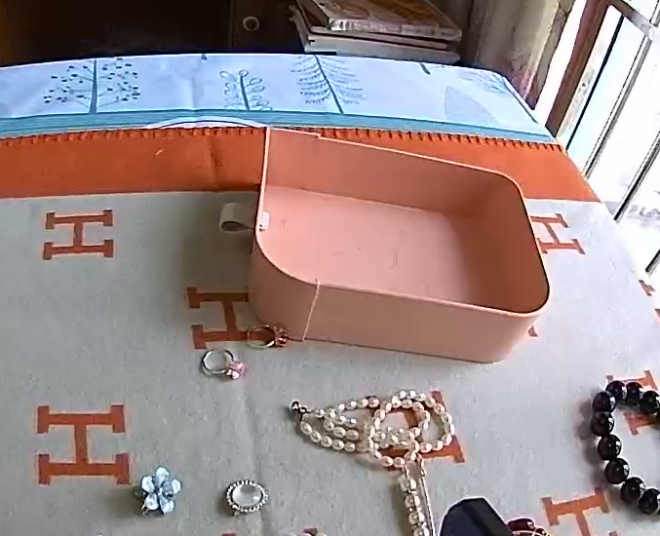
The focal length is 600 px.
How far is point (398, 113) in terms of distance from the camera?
522 millimetres

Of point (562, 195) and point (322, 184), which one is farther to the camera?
point (562, 195)

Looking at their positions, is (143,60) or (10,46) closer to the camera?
(143,60)

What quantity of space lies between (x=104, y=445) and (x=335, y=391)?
0.12 meters

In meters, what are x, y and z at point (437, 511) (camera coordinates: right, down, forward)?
(0.058, 0.118, 0.282)

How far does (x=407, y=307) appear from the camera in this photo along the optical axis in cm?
31.3

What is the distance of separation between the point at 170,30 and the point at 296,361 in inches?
50.94

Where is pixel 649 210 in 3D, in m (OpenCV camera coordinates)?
(0.900, -0.179, 1.496)

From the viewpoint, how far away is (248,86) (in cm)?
51.3

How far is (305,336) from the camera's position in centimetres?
33.3

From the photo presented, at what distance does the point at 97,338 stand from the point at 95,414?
4.8 cm

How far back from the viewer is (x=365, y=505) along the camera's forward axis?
0.28 m

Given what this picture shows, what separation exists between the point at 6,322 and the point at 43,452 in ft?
0.29

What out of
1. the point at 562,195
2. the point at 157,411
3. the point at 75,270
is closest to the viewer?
the point at 157,411

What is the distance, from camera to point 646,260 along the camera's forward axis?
2.888 ft

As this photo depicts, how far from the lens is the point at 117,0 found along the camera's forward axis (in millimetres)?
1296

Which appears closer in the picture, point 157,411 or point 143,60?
point 157,411

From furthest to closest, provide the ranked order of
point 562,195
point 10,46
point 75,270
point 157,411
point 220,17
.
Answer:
1. point 220,17
2. point 10,46
3. point 562,195
4. point 75,270
5. point 157,411

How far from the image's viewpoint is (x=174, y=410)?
289 millimetres

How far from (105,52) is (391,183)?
1.21 metres

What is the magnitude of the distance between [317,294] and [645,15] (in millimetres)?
861

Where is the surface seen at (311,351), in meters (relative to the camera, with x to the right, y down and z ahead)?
(-0.010, 0.046, 0.331)

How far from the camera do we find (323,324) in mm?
325
